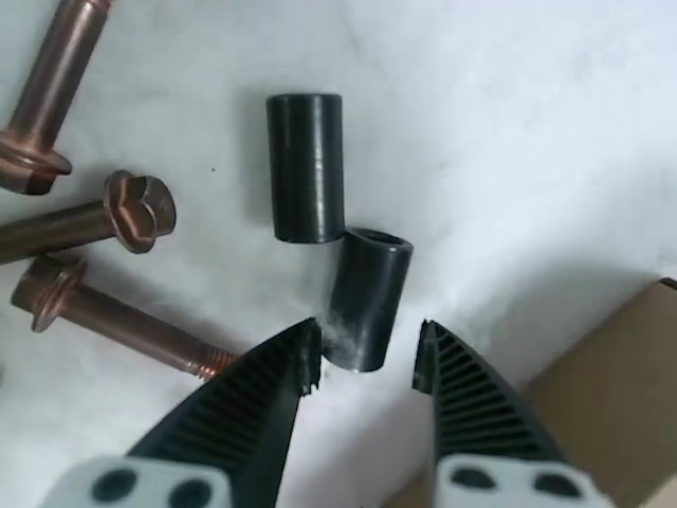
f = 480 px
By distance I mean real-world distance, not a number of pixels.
| distance from the point at (635,474) to the point at (306,267) | 90 millimetres |
| the point at (274,79) observed depth | 120 millimetres |
| camera range to the point at (635,474) | 99 millimetres |
| distance from camera to the point at (306,267) | 134 millimetres |
| depth order the point at (141,246) vs the point at (104,409) - farther | the point at (104,409) |
| the point at (23,329) camera depth | 133 millimetres |
| measured depth of the point at (654,155) | 133 millimetres |
